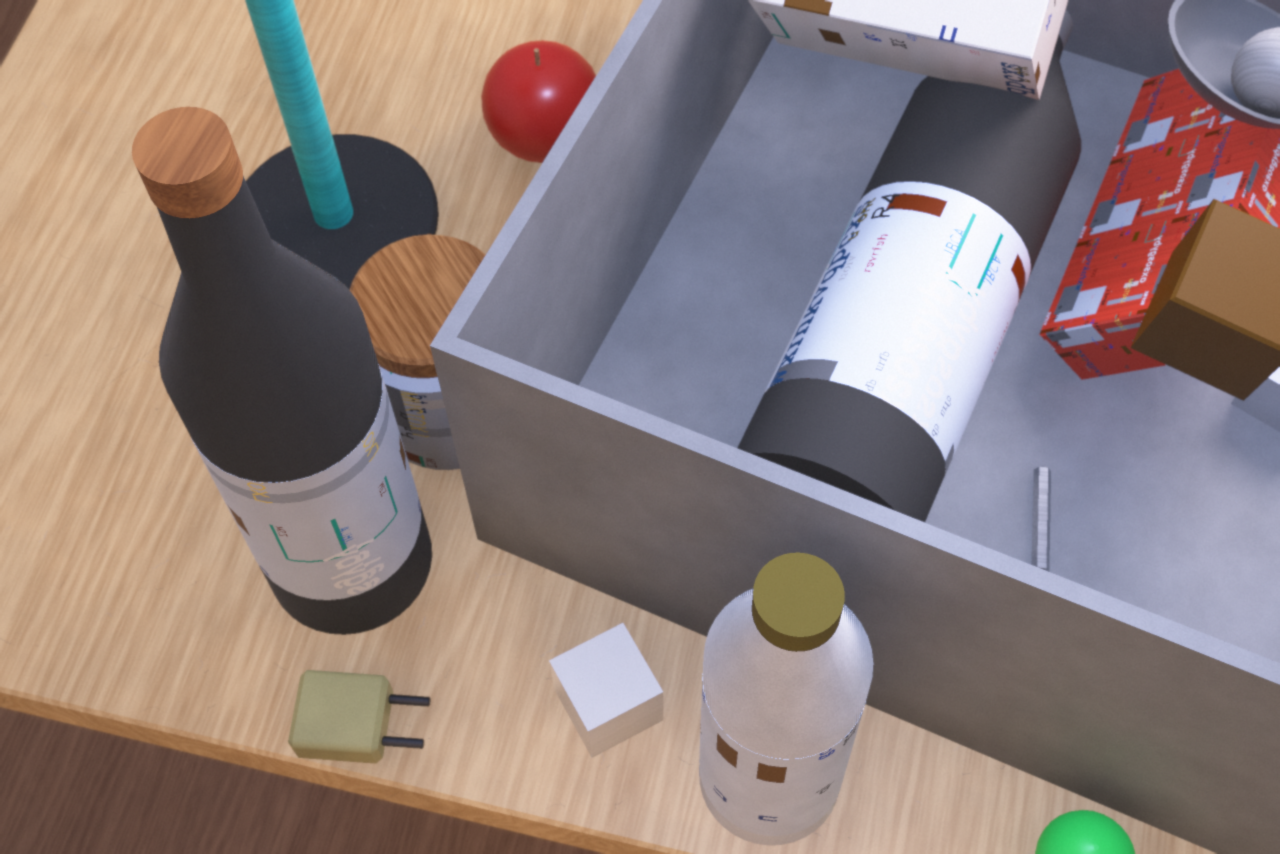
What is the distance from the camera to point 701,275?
839 millimetres

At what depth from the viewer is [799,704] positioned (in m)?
0.571

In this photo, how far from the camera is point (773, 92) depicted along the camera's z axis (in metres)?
0.896

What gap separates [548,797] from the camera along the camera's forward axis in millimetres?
712

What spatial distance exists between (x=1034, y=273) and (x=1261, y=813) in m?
0.300

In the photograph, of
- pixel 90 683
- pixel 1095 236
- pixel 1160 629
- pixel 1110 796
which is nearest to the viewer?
pixel 1160 629

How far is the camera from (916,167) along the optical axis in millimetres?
766

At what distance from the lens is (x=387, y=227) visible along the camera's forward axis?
85.1 centimetres

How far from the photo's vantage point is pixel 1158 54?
879 millimetres

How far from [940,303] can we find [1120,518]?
139 millimetres

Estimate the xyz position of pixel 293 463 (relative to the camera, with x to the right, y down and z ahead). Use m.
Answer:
(-0.127, 0.013, 0.609)

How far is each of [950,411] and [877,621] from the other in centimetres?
11.4

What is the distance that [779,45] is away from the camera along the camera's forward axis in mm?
912

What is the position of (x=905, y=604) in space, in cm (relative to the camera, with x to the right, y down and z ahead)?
(10.0, 6.7, 62.8)

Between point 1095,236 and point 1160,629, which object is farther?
point 1095,236

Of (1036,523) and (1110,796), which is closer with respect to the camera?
(1110,796)

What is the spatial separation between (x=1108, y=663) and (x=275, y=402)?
31.0 centimetres
